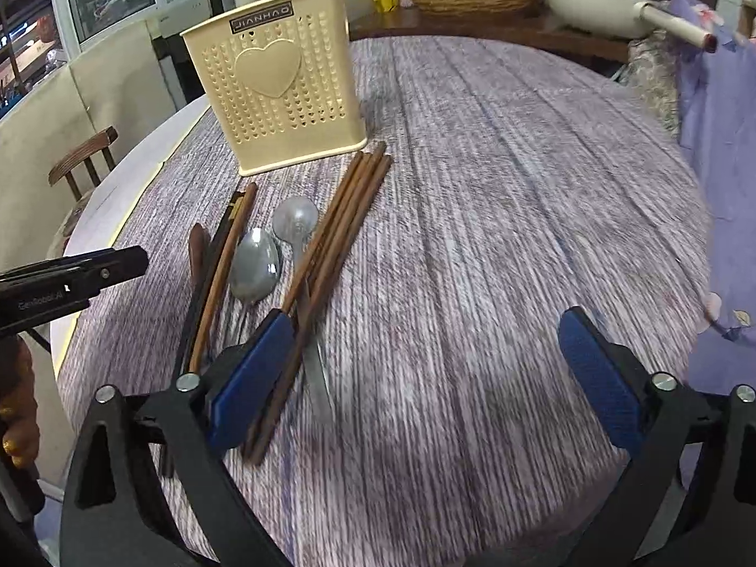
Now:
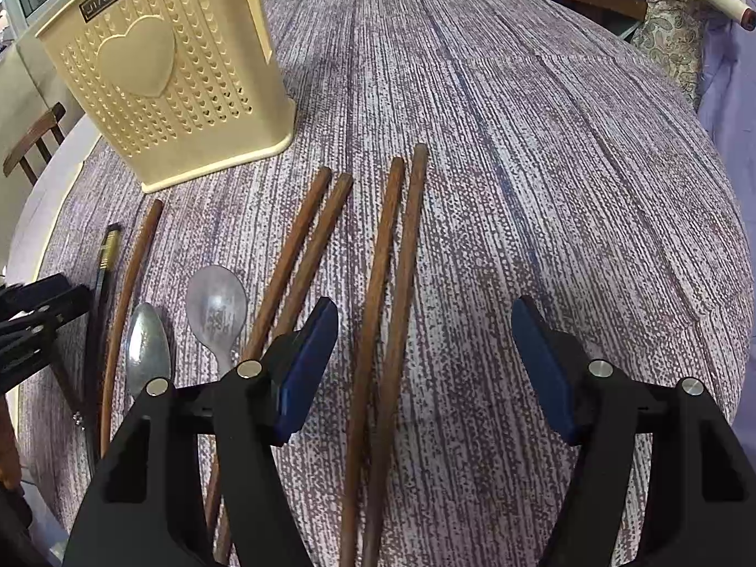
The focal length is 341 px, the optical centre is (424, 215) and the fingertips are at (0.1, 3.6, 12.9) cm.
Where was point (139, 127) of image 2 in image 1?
[254, 120]
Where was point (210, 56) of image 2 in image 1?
[322, 73]
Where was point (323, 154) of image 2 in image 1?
[392, 150]
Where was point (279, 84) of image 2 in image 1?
[358, 104]
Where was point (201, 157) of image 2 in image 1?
[299, 149]
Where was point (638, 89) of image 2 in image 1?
[610, 107]
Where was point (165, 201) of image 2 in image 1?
[263, 180]
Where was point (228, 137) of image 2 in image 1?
[322, 135]
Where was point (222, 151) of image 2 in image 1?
[315, 145]
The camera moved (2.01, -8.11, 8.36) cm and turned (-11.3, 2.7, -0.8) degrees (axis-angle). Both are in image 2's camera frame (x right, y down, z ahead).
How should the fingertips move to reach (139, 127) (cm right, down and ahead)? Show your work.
Same point in image 1: (254, 120)
Lens distortion: too large to triangulate
Estimated depth ≈ 15.4 cm
Right of the camera ≈ -18.1 cm
Down from the camera ≈ -5.6 cm
Offset = (right, down, depth) − fingertips = (-18.1, -5.6, 15.4) − (0.1, 3.6, 12.9) = (-18.2, -9.2, 2.5) cm
Is that point where the fingertips would close? no
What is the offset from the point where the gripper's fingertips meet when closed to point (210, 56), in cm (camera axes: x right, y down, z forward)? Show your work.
Same point in image 1: (322, 73)
Lens distortion: too large to triangulate
Estimated depth ≈ 13.9 cm
Right of the camera ≈ -11.3 cm
Down from the camera ≈ -8.4 cm
Offset = (right, down, depth) − fingertips = (-11.3, -8.4, 13.9) − (0.1, 3.6, 12.9) = (-11.4, -12.0, 1.0) cm
Is that point where the fingertips would close? no
